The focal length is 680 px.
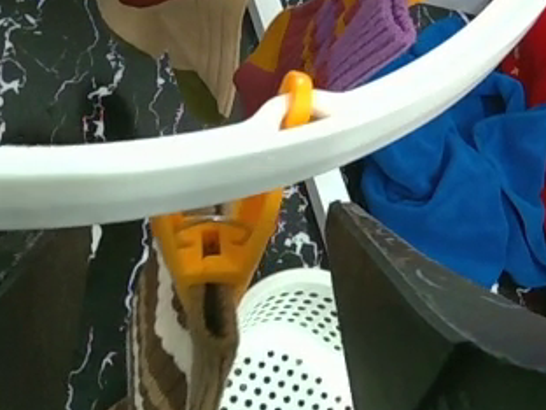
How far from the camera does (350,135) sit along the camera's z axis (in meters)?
0.120

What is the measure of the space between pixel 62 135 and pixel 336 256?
1.608ft

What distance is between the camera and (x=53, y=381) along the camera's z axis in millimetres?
115

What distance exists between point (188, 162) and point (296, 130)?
20mm

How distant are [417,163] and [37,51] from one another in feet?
1.209

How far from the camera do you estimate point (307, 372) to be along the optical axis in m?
0.576

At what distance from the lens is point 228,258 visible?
157mm

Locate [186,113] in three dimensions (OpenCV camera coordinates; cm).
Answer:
(-8.2, -8.7, 63.8)

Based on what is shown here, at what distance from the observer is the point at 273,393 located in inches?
22.21

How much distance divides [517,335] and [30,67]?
0.595 meters

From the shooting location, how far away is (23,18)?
2.035ft

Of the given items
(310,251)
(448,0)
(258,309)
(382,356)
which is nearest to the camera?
(382,356)

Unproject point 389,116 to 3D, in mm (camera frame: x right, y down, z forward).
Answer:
(21, -16, 125)

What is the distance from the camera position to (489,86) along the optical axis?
0.730 m

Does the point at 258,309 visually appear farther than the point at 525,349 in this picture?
Yes

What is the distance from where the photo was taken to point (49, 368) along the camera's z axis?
0.113 meters

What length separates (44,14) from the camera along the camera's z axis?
62.9 centimetres

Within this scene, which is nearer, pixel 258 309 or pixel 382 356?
pixel 382 356

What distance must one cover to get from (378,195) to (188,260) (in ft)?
1.644

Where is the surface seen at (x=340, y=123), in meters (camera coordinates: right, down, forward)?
(0.011, -0.014, 0.118)

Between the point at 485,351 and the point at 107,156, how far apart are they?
5.8 centimetres

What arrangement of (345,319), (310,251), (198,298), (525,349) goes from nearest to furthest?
(525,349) → (345,319) → (198,298) → (310,251)

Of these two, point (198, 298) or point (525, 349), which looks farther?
point (198, 298)
